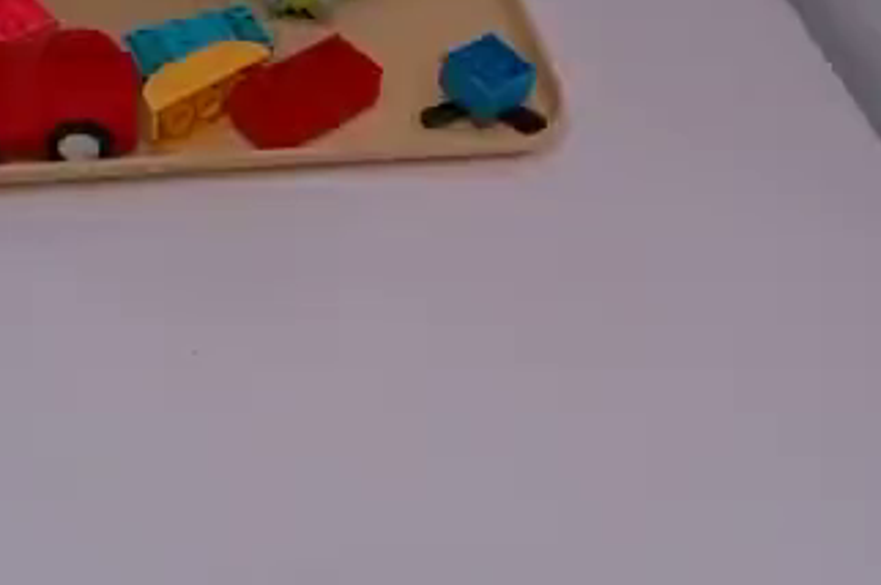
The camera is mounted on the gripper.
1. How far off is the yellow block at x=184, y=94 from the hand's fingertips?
It's 37.2 cm.
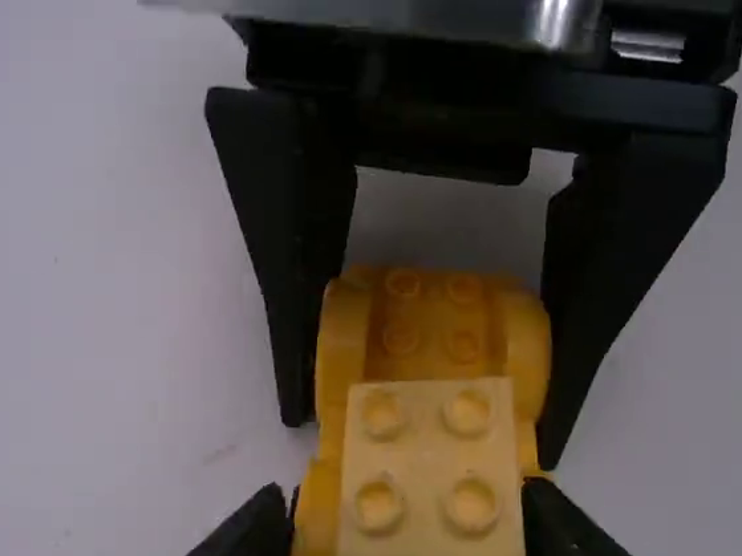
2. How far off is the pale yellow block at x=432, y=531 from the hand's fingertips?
It's 1.4 cm.
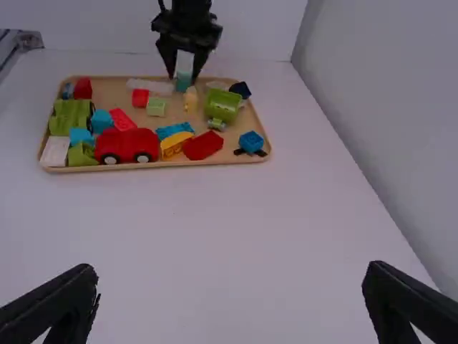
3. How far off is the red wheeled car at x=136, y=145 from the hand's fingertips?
It's 37.9 cm.
